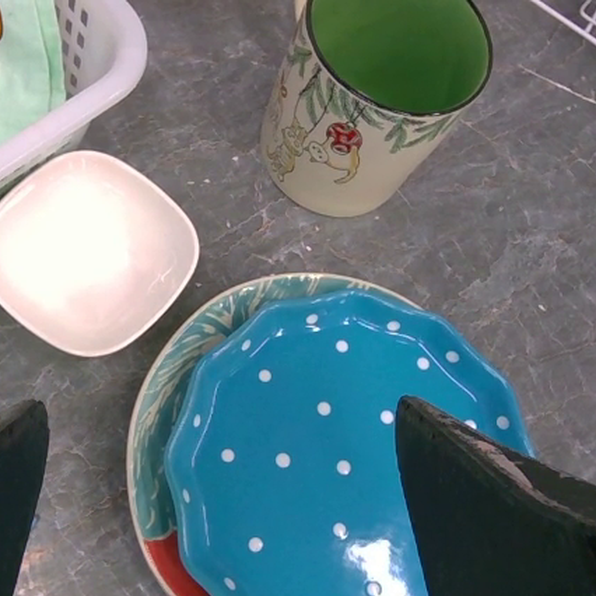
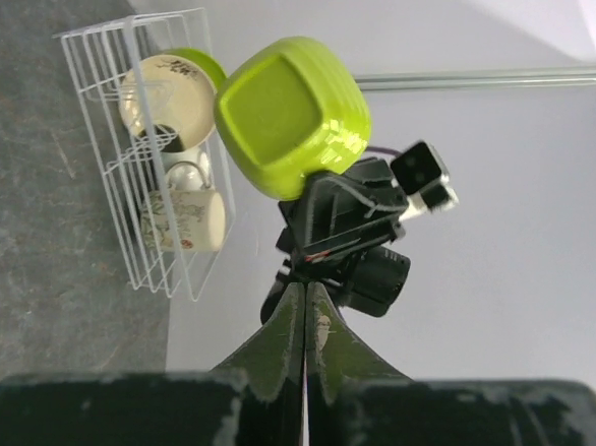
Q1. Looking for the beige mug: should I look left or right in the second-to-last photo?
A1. right

